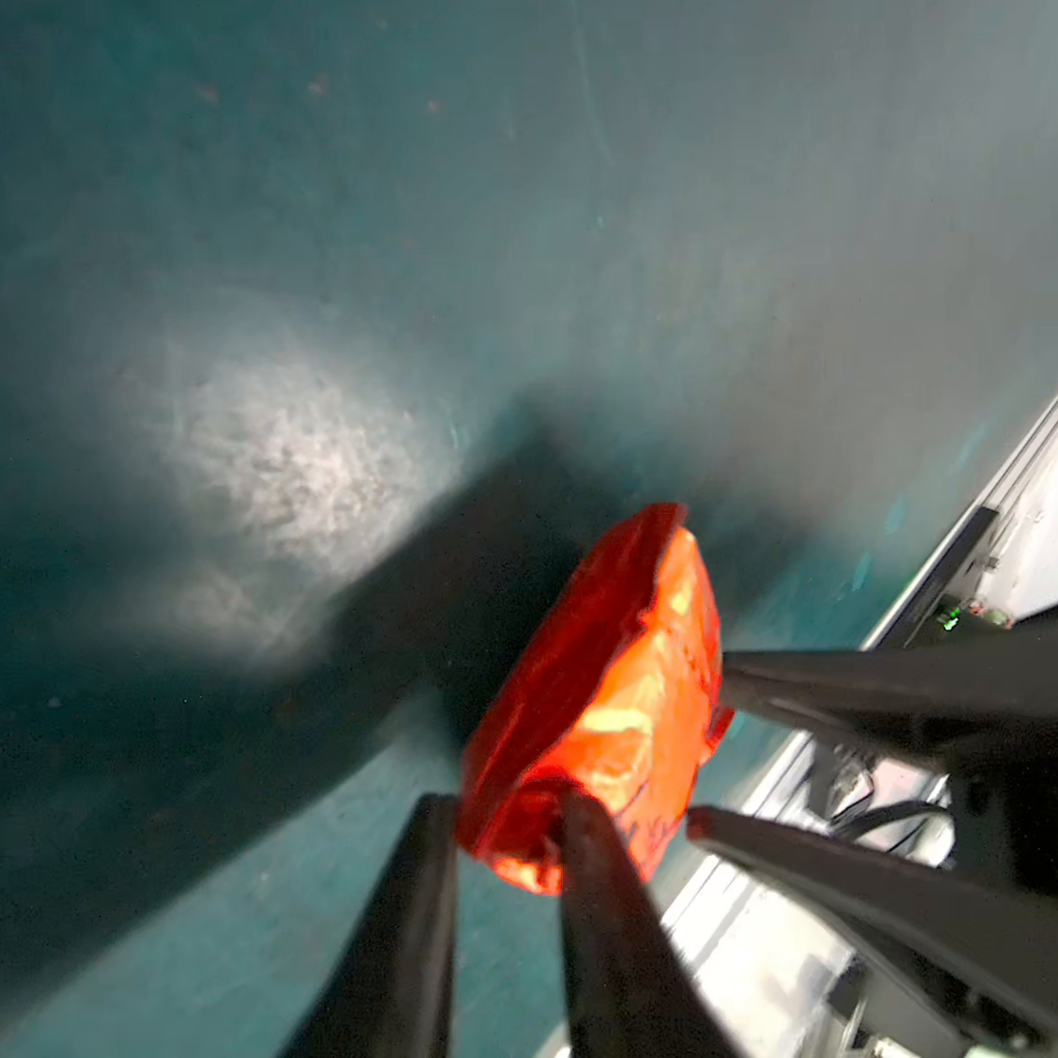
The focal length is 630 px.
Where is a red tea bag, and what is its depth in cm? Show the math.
Location: (608, 719)
Endpoints: (515, 883), (705, 568)
Size in pixels = √((705 − 515)² + (883 − 568)²) = 368 px
Real size ≈ 5.3 cm
Distance = focal length × real size / size in pixels = 630 × 5.3 / 368 = 9.1 cm
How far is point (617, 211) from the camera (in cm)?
10.0
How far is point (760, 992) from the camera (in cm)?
34.2
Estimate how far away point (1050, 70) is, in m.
0.213
